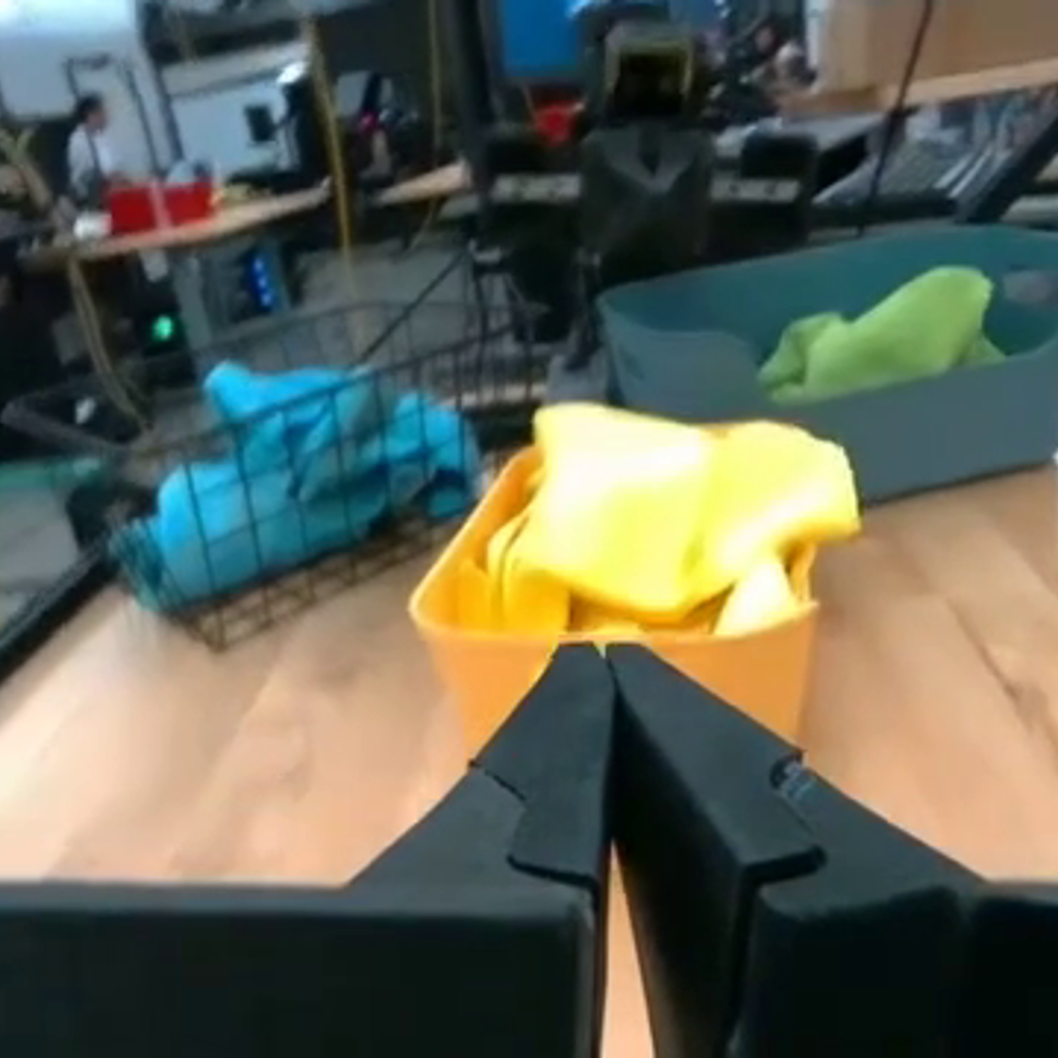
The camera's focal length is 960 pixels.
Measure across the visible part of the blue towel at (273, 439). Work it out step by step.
True span ≈ 12.3 cm
Edge pixels: (251, 373), (313, 557)
Apparent span = √((313 - 251)² + (557 - 373)²) = 194 px
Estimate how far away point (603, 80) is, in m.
0.571
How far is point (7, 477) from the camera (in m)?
4.232
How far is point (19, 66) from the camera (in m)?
4.629
